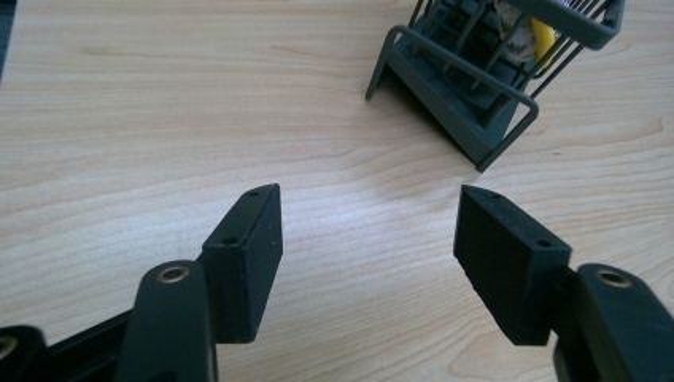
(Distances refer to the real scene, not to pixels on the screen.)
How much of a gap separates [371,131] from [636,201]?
200 millimetres

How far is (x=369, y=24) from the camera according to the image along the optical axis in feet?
0.929

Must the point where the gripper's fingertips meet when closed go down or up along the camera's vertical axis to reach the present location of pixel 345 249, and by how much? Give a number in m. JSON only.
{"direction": "down", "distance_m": 0.023}

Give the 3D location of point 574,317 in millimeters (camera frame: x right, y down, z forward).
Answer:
(44, 23, 64)

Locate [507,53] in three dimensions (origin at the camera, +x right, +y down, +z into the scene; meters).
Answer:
(0.096, -0.078, 0.193)

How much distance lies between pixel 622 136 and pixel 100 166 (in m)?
0.372

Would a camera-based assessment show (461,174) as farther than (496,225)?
Yes

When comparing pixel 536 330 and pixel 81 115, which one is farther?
pixel 81 115

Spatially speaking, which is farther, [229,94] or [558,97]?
[558,97]

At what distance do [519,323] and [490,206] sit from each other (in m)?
0.029

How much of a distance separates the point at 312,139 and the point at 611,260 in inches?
8.00

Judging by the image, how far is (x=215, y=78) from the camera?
0.221 metres

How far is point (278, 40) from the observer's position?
0.250m

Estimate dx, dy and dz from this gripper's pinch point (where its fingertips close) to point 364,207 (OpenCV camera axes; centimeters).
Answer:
(0.6, 0.2, 8.5)

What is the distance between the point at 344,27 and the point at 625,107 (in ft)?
0.839

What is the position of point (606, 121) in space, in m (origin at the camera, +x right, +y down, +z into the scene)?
(0.225, -0.058, 0.286)

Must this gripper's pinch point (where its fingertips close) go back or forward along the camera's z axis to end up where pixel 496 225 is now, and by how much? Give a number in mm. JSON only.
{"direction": "back", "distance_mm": 32}

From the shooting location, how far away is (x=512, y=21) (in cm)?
16.7

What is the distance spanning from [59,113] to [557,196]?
308 millimetres

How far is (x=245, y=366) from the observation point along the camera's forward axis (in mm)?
148

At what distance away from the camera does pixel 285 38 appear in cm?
25.3

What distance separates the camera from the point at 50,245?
155 millimetres

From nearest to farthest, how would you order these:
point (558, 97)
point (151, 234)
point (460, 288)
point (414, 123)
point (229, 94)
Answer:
point (151, 234) < point (460, 288) < point (229, 94) < point (414, 123) < point (558, 97)

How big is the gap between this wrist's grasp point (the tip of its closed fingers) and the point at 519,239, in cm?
4.9

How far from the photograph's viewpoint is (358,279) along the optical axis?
6.98 inches

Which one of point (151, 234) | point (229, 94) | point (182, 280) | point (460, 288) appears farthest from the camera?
point (229, 94)

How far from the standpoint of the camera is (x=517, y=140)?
252 millimetres
